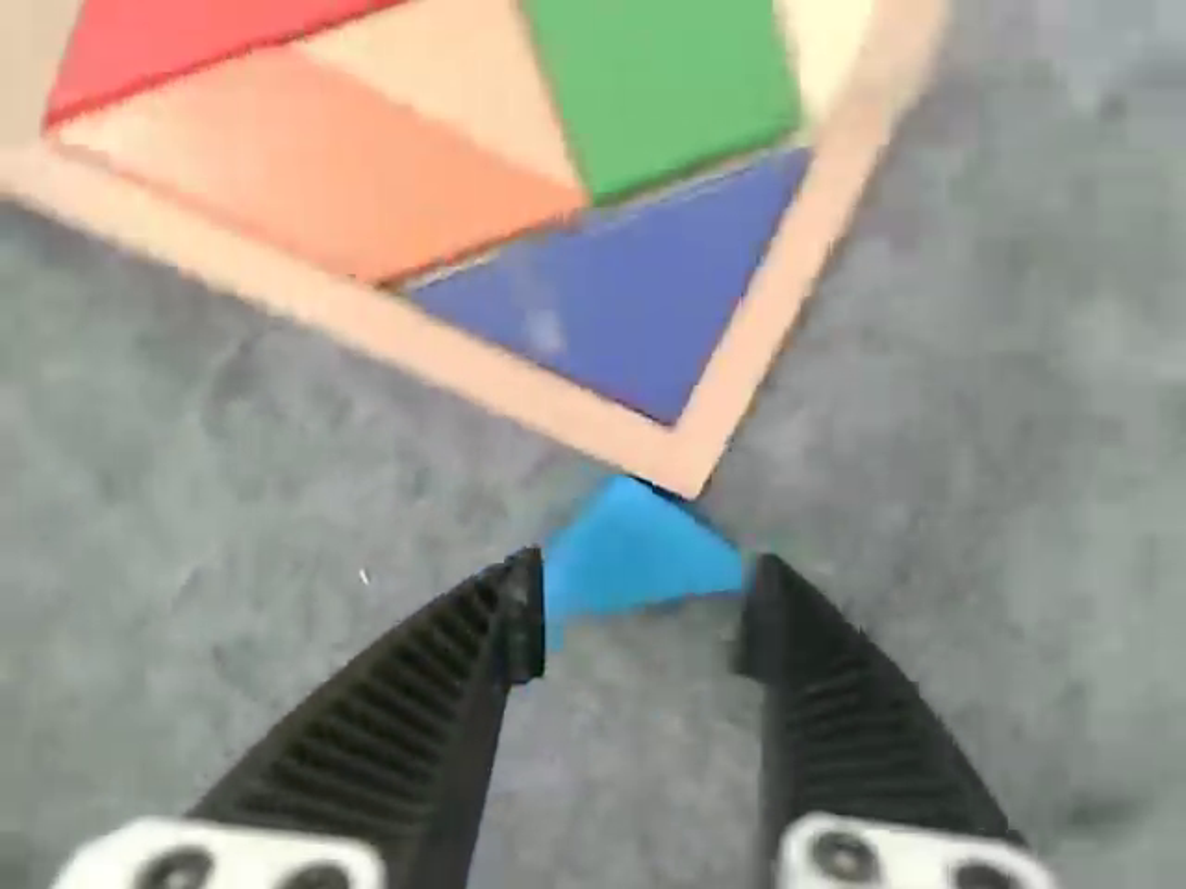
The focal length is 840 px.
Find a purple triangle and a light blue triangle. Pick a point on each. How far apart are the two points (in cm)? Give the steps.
Purple triangle: at (612, 299), depth ≈ 13.6 cm
Light blue triangle: at (640, 541), depth ≈ 14.7 cm
Offset across the image ≈ 4.1 cm
Depth offset = 14.7 − 13.6 = 1.1 cm
Straight-line distance = √(offset across the image² + depth offset²) = √(4.1² + 1.1²) = 4.2 cm
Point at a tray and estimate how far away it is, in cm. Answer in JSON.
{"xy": [336, 306], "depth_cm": 13.2}
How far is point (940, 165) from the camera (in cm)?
14.6
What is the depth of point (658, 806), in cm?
17.0
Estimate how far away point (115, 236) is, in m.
0.126
